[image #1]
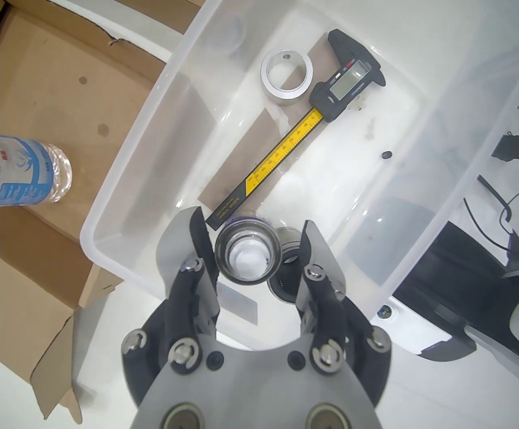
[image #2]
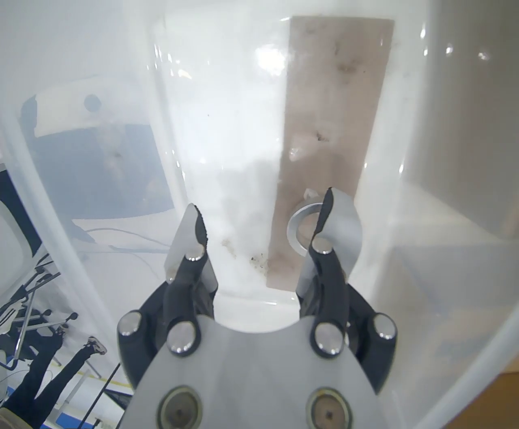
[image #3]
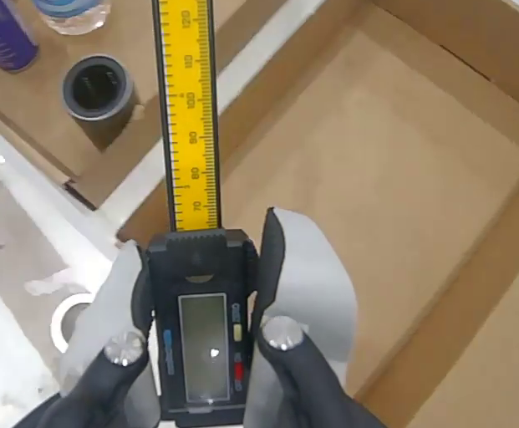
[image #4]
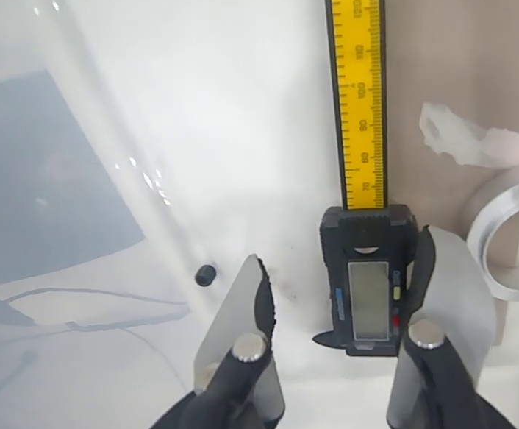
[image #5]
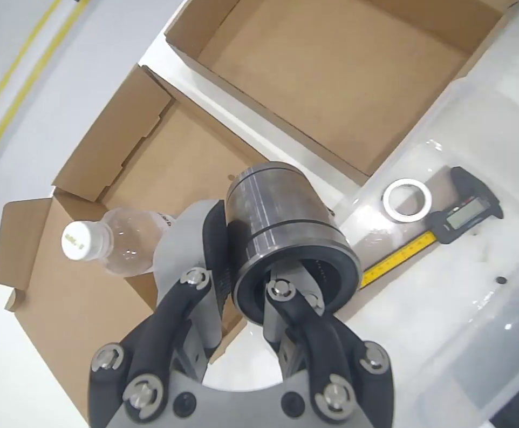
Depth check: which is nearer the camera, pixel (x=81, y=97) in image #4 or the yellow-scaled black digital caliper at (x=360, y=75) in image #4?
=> the yellow-scaled black digital caliper at (x=360, y=75) in image #4
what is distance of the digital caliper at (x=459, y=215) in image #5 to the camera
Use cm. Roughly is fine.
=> 28 cm
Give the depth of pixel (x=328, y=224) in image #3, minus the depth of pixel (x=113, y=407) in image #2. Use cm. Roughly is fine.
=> -159 cm
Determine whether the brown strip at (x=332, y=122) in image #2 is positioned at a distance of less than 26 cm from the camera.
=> yes
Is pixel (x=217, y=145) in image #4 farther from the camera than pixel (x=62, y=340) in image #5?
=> no
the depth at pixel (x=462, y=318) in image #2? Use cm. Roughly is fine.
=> 8 cm
